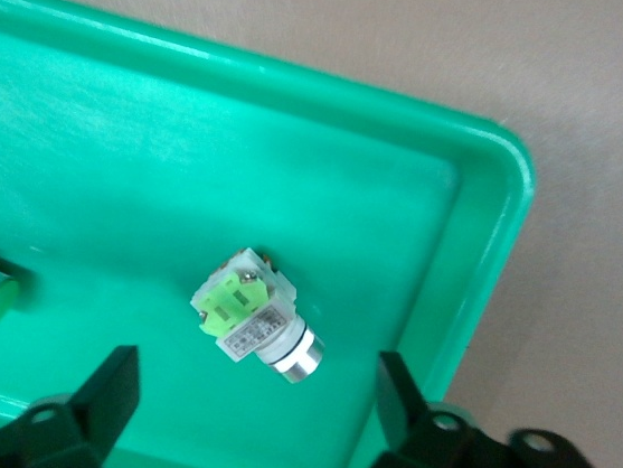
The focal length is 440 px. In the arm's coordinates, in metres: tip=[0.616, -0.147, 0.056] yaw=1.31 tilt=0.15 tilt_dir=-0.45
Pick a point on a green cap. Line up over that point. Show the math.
Green cap: pixel (1, 300)
Spot straight below the gripper: (264, 338)
Error right in the picture ≈ -0.130 m
Error up in the picture ≈ 0.011 m
Picture right, in the arm's axes = (cos(yaw), sin(yaw)) = (cos(1.31), sin(1.31)) = (0.258, 0.966)
Picture up, in the arm's axes = (-sin(yaw), cos(yaw)) = (-0.966, 0.258)
Move = error right × picture right + error up × picture up = -0.130 × (0.258, 0.966) + 0.011 × (-0.966, 0.258) = (-0.044, -0.123) m
Goal = tip + move = (0.616, -0.147) + (-0.044, -0.123) = (0.572, -0.270) m
Length of the move = √((-0.044)² + (-0.123)²) = 0.131 m
Lined up before moving (within 0.02 m)? 0.131 ≥ 0.02, so no
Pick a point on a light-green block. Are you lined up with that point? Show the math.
Light-green block: pixel (255, 316)
Spot straight below the gripper: (264, 338)
Error right in the picture ≈ -0.003 m
Error up in the picture ≈ 0.012 m
Picture right, in the arm's axes = (cos(yaw), sin(yaw)) = (cos(1.31), sin(1.31)) = (0.258, 0.966)
Picture up, in the arm's axes = (-sin(yaw), cos(yaw)) = (-0.966, 0.258)
Move = error right × picture right + error up × picture up = -0.003 × (0.258, 0.966) + 0.012 × (-0.966, 0.258) = (-0.012, 0.000) m
Goal = tip + move = (0.616, -0.147) + (-0.012, 0.000) = (0.604, -0.147) m
Length of the move = √((-0.012)² + 0.000²) = 0.012 m
Lined up (within 0.02 m)? 0.012 < 0.02, so yes
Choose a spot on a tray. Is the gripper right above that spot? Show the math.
Tray: pixel (148, 142)
Spot straight below the gripper: (264, 338)
Error right in the picture ≈ -0.053 m
Error up in the picture ≈ 0.085 m
Picture right, in the arm's axes = (cos(yaw), sin(yaw)) = (cos(1.31), sin(1.31)) = (0.258, 0.966)
Picture up, in the arm's axes = (-sin(yaw), cos(yaw)) = (-0.966, 0.258)
Move = error right × picture right + error up × picture up = -0.053 × (0.258, 0.966) + 0.085 × (-0.966, 0.258) = (-0.096, -0.029) m
Goal = tip + move = (0.616, -0.147) + (-0.096, -0.029) = (0.520, -0.176) m
Length of the move = √((-0.096)² + (-0.029)²) = 0.100 m
Lined up (within 0.02 m)? 0.100 ≥ 0.02, so no
